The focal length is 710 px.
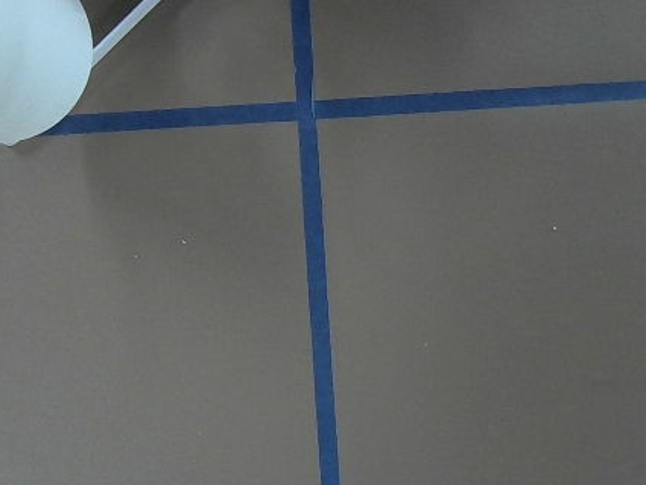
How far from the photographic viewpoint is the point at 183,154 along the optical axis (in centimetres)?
35.5

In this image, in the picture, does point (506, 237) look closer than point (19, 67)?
No

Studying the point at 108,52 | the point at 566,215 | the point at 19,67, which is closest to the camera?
the point at 19,67

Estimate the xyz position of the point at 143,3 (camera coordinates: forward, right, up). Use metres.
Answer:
(0.344, -0.089, 0.118)

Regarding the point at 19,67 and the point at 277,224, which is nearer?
the point at 19,67

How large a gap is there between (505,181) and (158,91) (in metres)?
0.18

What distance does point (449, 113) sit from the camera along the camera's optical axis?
366 mm

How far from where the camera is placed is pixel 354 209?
1.192ft

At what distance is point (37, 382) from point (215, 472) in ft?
0.33

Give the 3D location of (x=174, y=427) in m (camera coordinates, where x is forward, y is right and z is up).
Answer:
(0.360, -0.076, -0.095)

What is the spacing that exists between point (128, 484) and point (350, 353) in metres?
0.13

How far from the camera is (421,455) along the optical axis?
37.1 centimetres

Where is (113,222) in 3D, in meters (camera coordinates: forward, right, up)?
(0.353, -0.106, 0.010)

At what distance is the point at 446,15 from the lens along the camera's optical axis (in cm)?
36.4

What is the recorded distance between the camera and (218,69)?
0.35 m

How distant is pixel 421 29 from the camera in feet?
1.19

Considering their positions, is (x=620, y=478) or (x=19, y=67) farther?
(x=620, y=478)

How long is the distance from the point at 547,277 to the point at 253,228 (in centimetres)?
15.5

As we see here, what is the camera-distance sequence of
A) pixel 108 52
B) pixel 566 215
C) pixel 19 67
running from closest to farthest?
pixel 19 67 < pixel 108 52 < pixel 566 215

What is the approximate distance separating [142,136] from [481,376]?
0.21m

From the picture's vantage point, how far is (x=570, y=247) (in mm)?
375

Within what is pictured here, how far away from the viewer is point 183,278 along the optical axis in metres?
0.36

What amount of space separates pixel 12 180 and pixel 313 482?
21.8 cm
